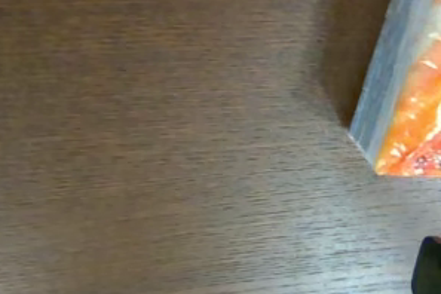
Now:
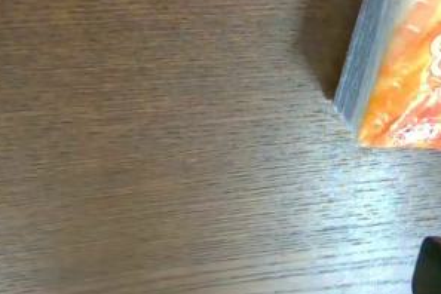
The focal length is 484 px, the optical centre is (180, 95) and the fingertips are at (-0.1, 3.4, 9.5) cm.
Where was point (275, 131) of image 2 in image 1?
[292, 158]
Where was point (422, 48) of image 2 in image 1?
[439, 83]
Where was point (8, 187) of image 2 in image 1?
[31, 209]
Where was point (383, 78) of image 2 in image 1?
[400, 110]
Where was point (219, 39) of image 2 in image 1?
[240, 70]
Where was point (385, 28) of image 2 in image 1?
[403, 64]
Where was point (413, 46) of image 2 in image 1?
[430, 81]
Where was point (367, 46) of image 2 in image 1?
[385, 80]
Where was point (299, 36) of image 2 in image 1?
[317, 68]
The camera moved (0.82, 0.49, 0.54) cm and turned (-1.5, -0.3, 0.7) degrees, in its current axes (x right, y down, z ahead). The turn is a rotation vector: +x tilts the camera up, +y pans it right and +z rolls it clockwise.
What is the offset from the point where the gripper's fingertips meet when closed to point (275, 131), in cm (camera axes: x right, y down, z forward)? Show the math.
In image 1: (292, 158)
Lens distortion: small
Corrected for the turn = (292, 158) rotated by (1.5, 0.3, -0.7) degrees = (295, 144)
Shift in x = 295 − 275 = 20 px
Pixels from centre = 295 − 180 = 115 px
Depth = (focal length × move right − pixels from centre × move ahead) / shift = (484 × 0.82 − 115 × 0.54) / 20 = (396.88 − 62.1) / 20 = 334.78 / 20 = 16.7 cm
Right of the camera = (x − centre x) × depth / focal length = (275 − 180) × 16.7 / 484 = 3.3 cm
Down from the camera = (y − centre y) × depth / focal length = (131 − 95) × 16.7 / 484 = 1.2 cm
From the fingertips = (right, down, depth) − fingertips = (3.3, 1.2, 16.7) − (-0.1, 3.4, 9.5) = (3.4, -2.2, 7.2) cm
If I closed now, would that point be between the fingertips? no
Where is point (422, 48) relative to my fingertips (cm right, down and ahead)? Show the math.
In image 1: (439, 83)
Lens distortion: small
Corrected for the turn = (439, 83) rotated by (1.5, 0.3, -0.7) degrees = (442, 67)
Shift in x = 442 − 422 = 20 px
Pixels from centre = 442 − 180 = 262 px
Depth = (focal length × move right − pixels from centre × move ahead) / shift = (484 × 0.82 − 262 × 0.54) / 20 = (396.88 − 141.48) / 20 = 255.4 / 20 = 12.8 cm
Right of the camera = (x − centre x) × depth / focal length = (422 − 180) × 12.8 / 484 = 6.4 cm
Down from the camera = (y − centre y) × depth / focal length = (48 − 95) × 12.8 / 484 = -1.2 cm
From the fingertips = (right, down, depth) − fingertips = (6.4, -1.2, 12.8) − (-0.1, 3.4, 9.5) = (6.5, -4.6, 3.3) cm
If I closed now, would that point be between the fingertips? no
